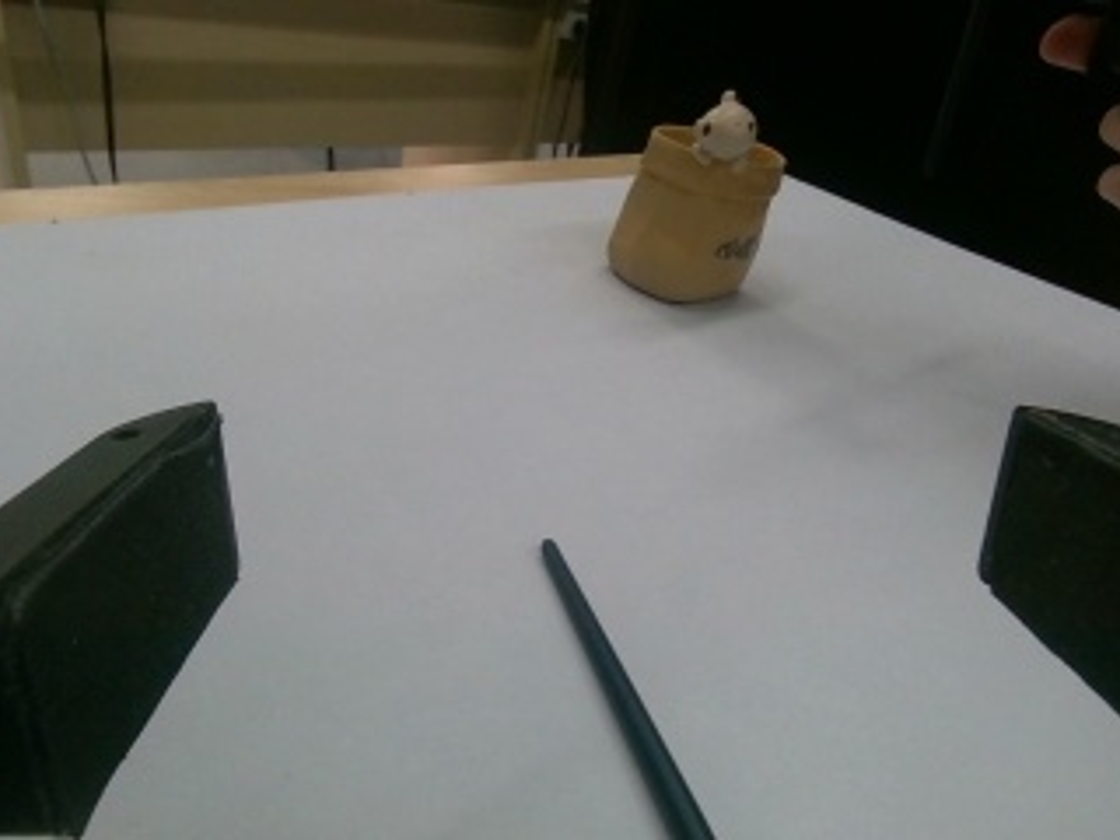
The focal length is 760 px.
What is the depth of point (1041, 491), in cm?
8.6
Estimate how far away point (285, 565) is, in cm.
20.8
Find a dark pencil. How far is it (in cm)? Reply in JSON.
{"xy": [607, 673], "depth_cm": 19.2}
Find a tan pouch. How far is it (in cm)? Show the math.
Location: (691, 222)
Endpoints: (664, 299), (712, 161)
Apparent span = √((712 − 664)² + (299 − 161)²) = 146 px
Physical span ≈ 7.3 cm
Distance from the camera = focal length × physical span / apparent span = 760 × 7.3 / 146 = 38.0 cm
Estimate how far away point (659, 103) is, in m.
1.472
